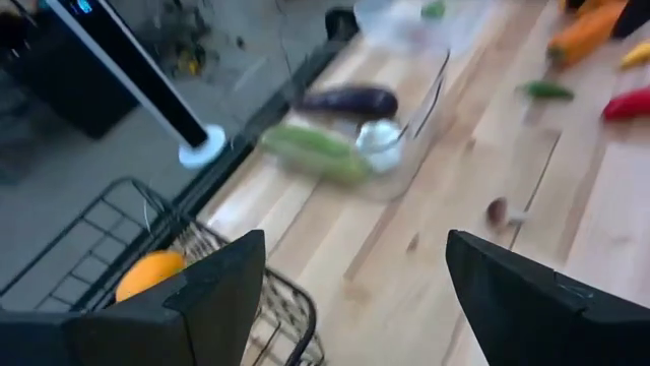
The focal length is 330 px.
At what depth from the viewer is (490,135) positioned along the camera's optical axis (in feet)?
1.288

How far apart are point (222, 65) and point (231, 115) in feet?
2.003

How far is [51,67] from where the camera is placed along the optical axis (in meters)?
1.991

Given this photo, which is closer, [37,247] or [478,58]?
[478,58]

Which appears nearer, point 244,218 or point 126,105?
point 244,218

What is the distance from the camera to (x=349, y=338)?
12.17 inches

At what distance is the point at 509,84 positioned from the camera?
429mm

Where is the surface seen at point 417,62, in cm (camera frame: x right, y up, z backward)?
(13.9, 19.0, -50.6)

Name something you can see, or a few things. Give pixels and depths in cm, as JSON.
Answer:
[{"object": "orange fruit", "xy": [150, 273], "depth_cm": 35.4}]

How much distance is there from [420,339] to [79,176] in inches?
99.36

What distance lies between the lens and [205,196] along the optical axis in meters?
0.458

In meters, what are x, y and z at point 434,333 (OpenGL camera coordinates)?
(0.095, -0.132, -0.291)

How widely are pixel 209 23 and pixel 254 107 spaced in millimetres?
2851

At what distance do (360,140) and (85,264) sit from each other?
71.85 inches

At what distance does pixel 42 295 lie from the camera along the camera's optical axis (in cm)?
162.9

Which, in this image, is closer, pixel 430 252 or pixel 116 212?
pixel 430 252

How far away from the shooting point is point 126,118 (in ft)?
7.799

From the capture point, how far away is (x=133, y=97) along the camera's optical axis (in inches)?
94.87
